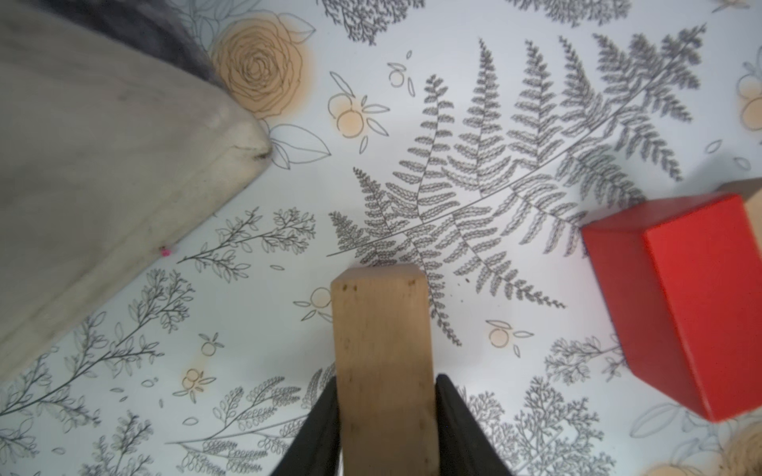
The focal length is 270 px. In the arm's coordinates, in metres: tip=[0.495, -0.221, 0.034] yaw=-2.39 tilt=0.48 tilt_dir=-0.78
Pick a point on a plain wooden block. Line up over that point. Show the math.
Plain wooden block: at (383, 350)
Where the gripper would land: (385, 387)
Error right in the image ≈ 0.000 m
Error up in the image ≈ 0.018 m
Image right, in the arm's axes = (cos(yaw), sin(yaw)) = (cos(-2.39), sin(-2.39)) = (-0.731, -0.683)
Image up, in the arm's axes = (-sin(yaw), cos(yaw)) = (0.683, -0.731)
Move = error right * image right + error up * image up = 0.000 * (-0.731, -0.683) + 0.018 * (0.683, -0.731) = (0.012, -0.013) m
Goal = tip + move = (0.495, -0.221) + (0.012, -0.013) = (0.507, -0.234) m
Distance to move = sqrt(0.012^2 + (-0.013)^2) = 0.018 m
Lined up before the move (within 0.02 m)? 0.018 < 0.02, so yes
